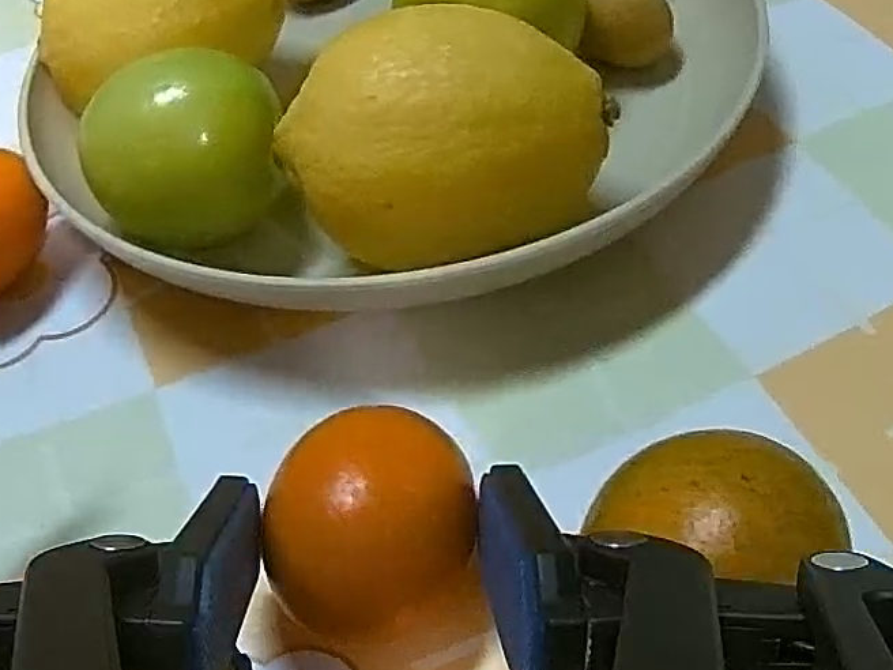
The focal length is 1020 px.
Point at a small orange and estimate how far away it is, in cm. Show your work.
Position in the image: (368, 518)
Opposite edges: (313, 427), (415, 602)
Apparent span = √((415 − 313)² + (602 − 427)²) = 203 px
True span ≈ 2.9 cm
Distance = focal length × true span ÷ apparent span = 1020 × 2.9 ÷ 203 = 14.6 cm
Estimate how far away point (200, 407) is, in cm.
21.2
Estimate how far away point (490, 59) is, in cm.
19.2
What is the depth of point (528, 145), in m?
0.190
